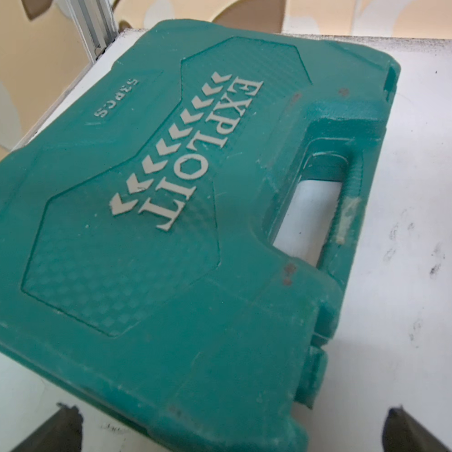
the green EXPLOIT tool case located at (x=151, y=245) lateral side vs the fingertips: left
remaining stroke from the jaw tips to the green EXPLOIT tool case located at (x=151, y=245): 55 millimeters
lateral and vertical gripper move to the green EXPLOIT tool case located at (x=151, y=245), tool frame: left by 35 millimeters / up by 32 millimeters
